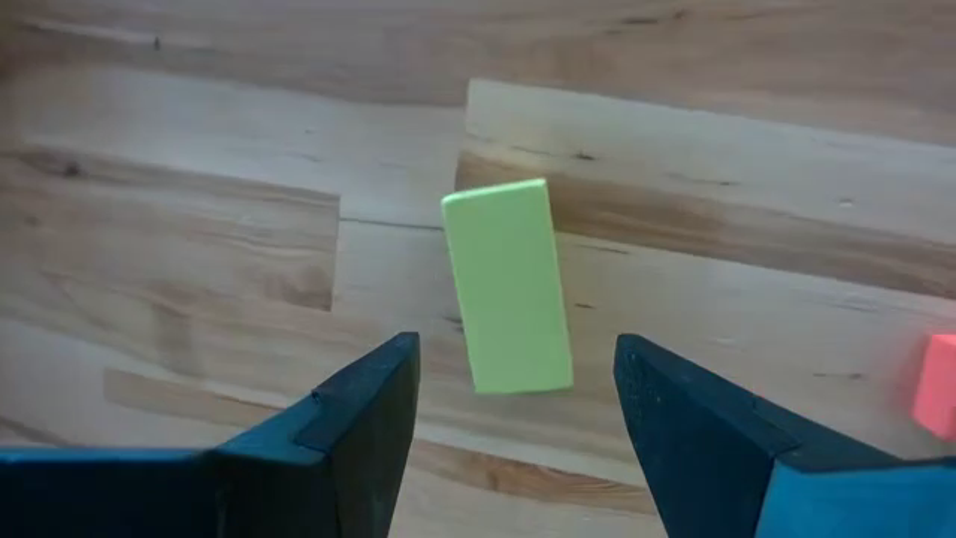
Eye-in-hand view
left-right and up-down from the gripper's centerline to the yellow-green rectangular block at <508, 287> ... 2 mm to the left; 3 mm up.
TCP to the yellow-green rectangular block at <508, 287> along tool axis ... 35 mm.
